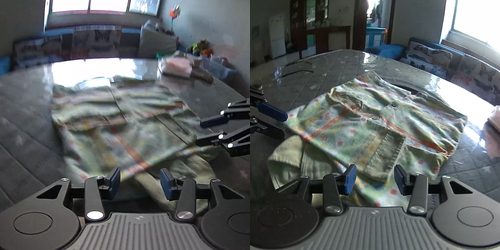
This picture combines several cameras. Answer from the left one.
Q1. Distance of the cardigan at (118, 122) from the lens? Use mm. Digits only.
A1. 283

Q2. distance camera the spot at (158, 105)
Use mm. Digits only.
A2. 381

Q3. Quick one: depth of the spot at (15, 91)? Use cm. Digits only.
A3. 39.4

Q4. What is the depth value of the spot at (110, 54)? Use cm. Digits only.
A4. 180.3

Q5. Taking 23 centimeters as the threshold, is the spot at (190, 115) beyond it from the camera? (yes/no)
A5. Yes.

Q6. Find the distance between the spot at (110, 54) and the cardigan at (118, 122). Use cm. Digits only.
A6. 177.1

